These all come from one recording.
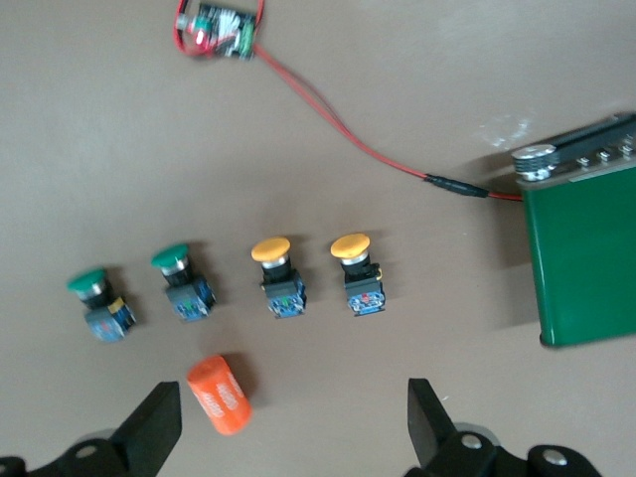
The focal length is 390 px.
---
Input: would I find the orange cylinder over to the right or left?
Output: Left
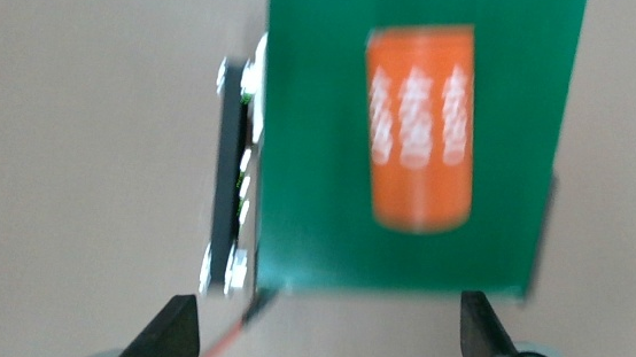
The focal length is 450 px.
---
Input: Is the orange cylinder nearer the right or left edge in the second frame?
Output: Right
